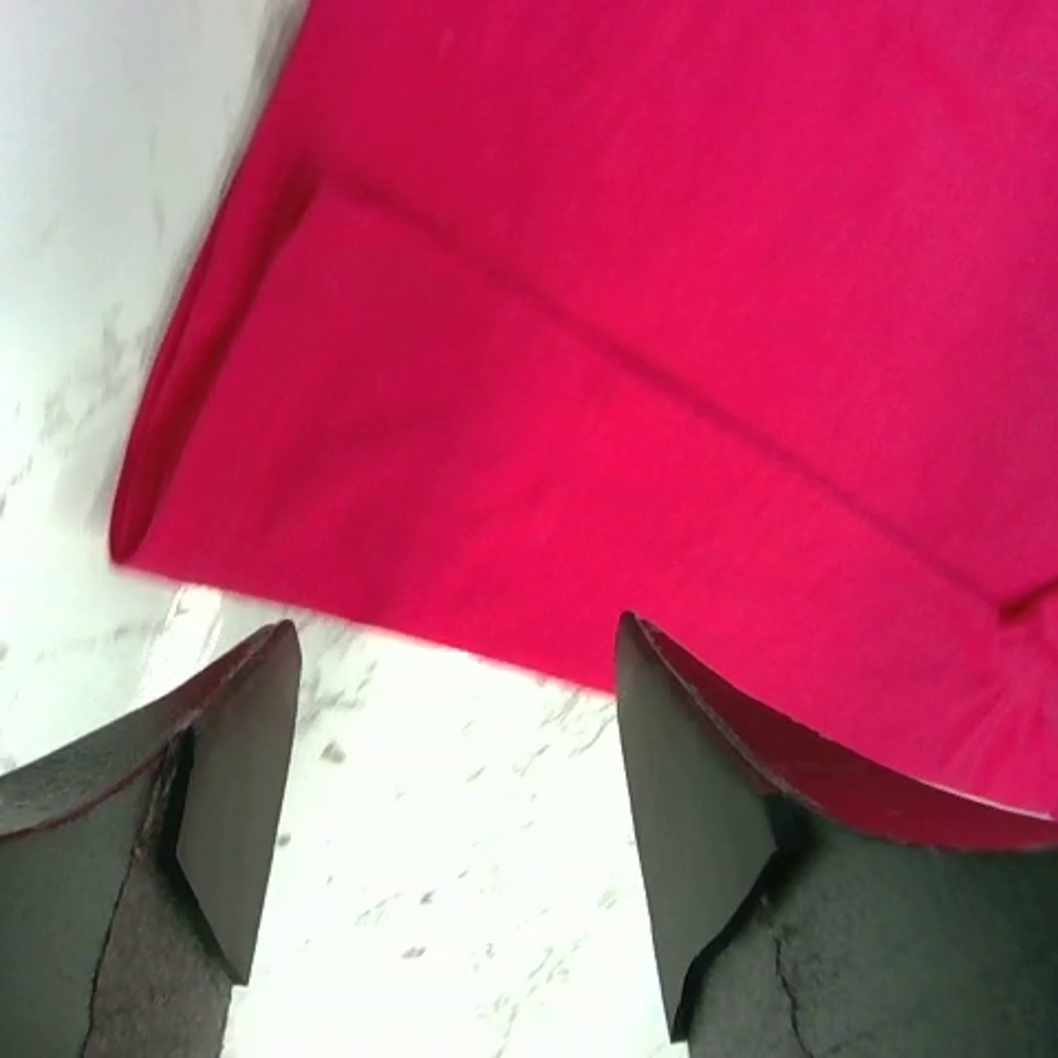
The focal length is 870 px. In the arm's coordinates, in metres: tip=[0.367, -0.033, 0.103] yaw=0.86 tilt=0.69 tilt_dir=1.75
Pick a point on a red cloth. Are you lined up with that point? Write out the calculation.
Red cloth: pixel (726, 320)
Going straight down, the gripper lands at: (285, 486)
Offset right in the image ≈ 0.151 m
Offset up in the image ≈ 0.034 m
Image right, in the arm's axes = (cos(yaw), sin(yaw)) = (cos(0.86), sin(0.86)) = (0.652, 0.758)
Image up, in the arm's axes = (-sin(yaw), cos(yaw)) = (-0.758, 0.652)
Move = offset right × image right + offset up × image up = 0.151 × (0.652, 0.758) + 0.034 × (-0.758, 0.652) = (0.073, 0.137) m
New position = tip + move = (0.367, -0.033) + (0.073, 0.137) = (0.440, 0.104) m
Length of the move = √(0.073² + 0.137²) = 0.155 m
Lined up (within 0.02 m)? 0.155 ≥ 0.02, so no
